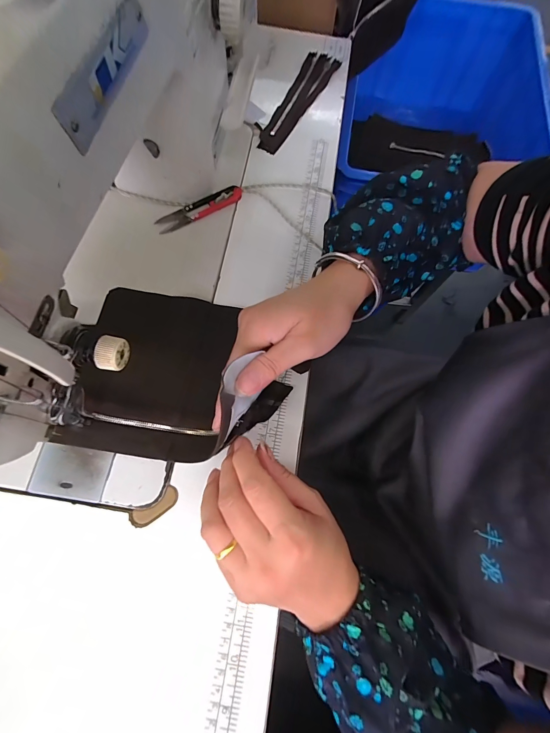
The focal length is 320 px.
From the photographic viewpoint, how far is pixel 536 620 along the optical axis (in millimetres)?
204

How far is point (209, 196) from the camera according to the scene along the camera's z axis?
0.38m

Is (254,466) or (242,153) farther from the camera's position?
(242,153)

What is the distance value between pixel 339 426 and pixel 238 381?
0.27m

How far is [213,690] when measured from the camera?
0.24 m

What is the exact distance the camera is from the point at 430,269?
323 mm

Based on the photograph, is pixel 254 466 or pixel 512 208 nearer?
pixel 254 466

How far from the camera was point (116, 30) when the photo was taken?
178mm

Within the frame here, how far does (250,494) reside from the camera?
0.21 metres

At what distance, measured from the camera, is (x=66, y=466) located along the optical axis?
287mm

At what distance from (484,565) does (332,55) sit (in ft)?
2.04

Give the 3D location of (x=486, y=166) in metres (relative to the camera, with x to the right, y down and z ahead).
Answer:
(0.210, -0.198, 0.320)

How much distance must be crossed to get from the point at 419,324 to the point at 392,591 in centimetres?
112.4

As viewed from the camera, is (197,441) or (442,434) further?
(442,434)

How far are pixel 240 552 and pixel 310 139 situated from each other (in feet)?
1.50

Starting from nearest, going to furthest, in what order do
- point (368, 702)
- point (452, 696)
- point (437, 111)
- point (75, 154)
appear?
point (75, 154), point (368, 702), point (452, 696), point (437, 111)

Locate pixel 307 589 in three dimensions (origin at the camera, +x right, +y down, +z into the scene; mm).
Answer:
(22, 146, 212)

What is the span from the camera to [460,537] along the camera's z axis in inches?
10.75

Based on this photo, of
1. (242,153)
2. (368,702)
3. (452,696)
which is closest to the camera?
(368,702)

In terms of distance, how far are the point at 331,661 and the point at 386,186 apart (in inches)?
15.42

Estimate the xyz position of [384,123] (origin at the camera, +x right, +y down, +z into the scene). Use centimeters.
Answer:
(22.4, -49.6, 65.6)

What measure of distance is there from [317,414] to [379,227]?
272 millimetres

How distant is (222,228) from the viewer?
1.214 feet
